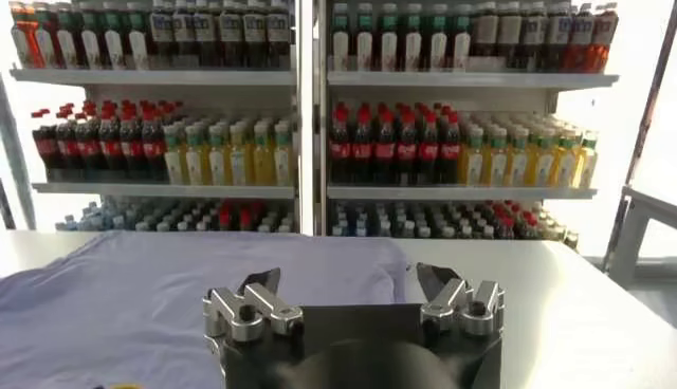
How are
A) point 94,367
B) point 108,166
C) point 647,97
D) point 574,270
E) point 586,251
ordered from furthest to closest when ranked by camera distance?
point 586,251, point 108,166, point 647,97, point 574,270, point 94,367

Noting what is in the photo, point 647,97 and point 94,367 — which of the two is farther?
point 647,97

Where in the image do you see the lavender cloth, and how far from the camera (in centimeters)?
(128,286), 48.0 centimeters

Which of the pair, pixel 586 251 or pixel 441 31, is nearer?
pixel 441 31

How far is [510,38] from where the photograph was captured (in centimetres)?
104.8

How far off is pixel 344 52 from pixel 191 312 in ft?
2.909

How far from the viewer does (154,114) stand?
1.158m

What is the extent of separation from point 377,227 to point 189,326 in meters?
0.865

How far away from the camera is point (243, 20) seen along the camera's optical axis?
3.438ft

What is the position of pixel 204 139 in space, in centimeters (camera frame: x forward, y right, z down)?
(116.6, -46.0, -20.0)

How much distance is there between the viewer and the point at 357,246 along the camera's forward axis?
0.601 meters

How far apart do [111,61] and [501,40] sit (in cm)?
121.0

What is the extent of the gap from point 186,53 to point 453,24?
822 millimetres

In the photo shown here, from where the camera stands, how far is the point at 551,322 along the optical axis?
1.389ft

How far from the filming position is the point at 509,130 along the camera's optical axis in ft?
3.681

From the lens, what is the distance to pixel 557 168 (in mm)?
1127

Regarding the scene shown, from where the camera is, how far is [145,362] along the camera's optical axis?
1.163 ft

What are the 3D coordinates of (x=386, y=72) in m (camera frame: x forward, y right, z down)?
(1.060, 0.133, -0.383)
